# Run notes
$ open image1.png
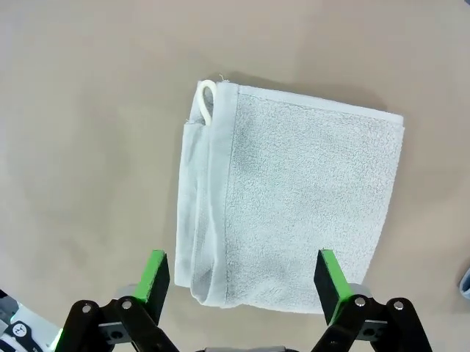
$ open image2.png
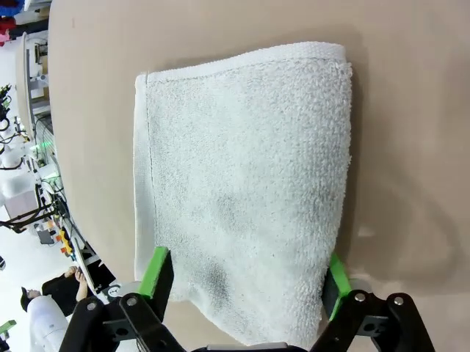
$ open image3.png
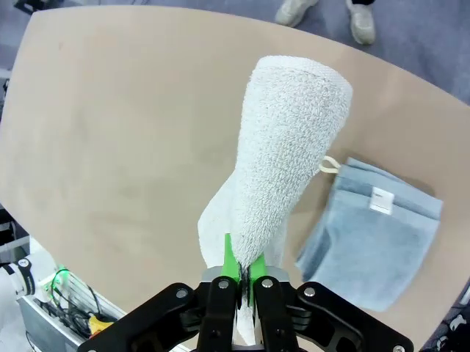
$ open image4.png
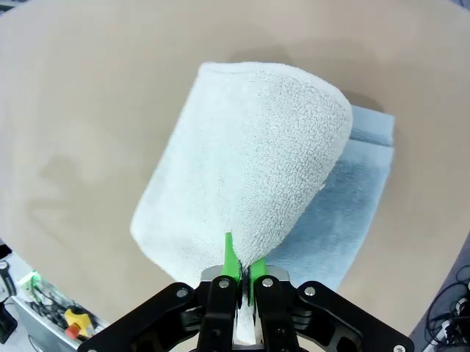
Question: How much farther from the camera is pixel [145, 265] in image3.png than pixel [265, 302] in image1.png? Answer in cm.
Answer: 23.1 cm

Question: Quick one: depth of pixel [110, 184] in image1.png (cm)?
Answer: 23.2 cm

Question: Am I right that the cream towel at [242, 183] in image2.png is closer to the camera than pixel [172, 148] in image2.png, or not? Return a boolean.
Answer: true

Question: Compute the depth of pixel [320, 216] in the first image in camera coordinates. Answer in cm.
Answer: 20.2 cm

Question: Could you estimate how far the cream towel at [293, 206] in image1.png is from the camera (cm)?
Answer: 20.2 cm

